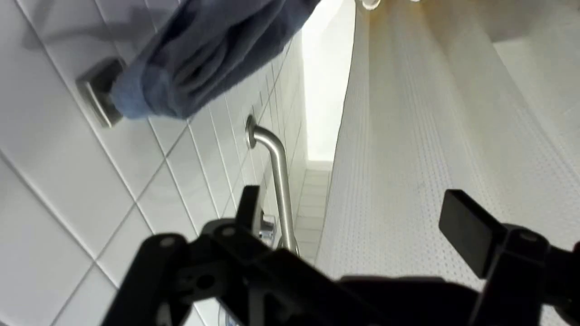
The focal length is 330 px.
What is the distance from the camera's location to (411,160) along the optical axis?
56.4cm

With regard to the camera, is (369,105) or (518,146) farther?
(369,105)

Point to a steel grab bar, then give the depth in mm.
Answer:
(281,181), 869 mm

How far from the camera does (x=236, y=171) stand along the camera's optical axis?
0.696 m

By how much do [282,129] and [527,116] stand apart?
73.4 centimetres

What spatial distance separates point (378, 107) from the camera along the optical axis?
27.75 inches

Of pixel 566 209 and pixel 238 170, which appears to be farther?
pixel 238 170

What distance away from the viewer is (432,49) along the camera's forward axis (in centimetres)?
97.0

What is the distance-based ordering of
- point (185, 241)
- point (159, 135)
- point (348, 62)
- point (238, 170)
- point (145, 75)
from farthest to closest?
point (348, 62) → point (238, 170) → point (159, 135) → point (145, 75) → point (185, 241)

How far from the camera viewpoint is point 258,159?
874 millimetres

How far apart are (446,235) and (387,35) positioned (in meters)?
0.959

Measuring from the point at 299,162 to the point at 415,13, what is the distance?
2.674 feet

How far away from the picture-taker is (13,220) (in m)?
0.230

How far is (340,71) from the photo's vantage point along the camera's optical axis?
1586 mm

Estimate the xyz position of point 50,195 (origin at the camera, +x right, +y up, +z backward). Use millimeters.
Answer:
(-185, -25, -257)

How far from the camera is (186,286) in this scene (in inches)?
4.29

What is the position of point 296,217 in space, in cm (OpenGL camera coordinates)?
(3.0, -27.4, -167.3)

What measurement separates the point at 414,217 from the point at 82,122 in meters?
0.421
